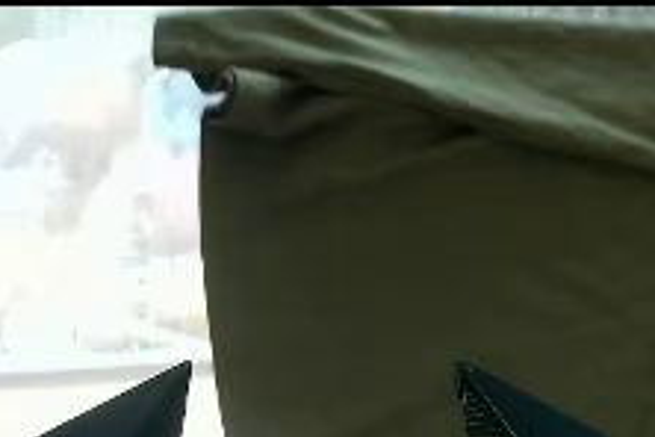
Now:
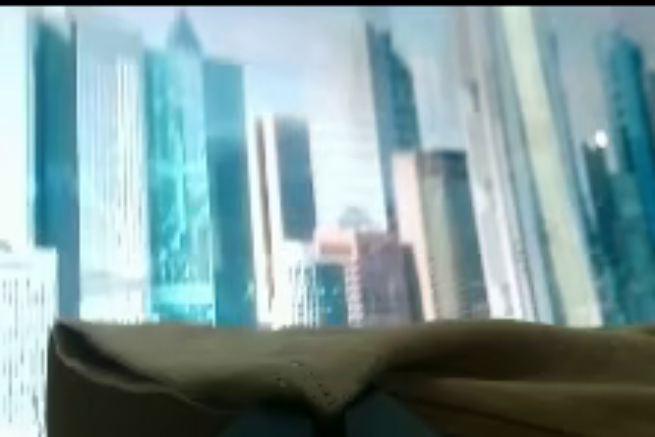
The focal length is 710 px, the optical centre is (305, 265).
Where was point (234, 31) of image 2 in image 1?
out of view
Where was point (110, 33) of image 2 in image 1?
out of view
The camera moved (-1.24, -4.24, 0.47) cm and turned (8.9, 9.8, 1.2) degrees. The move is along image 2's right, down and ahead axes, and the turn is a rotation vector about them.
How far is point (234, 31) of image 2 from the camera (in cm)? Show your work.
Same point in image 1: out of view, so can't triangulate
Estimated depth ≈ 48.4 cm
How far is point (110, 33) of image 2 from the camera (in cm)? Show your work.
Same point in image 1: out of view, so can't triangulate
Estimated depth ≈ 45.1 cm
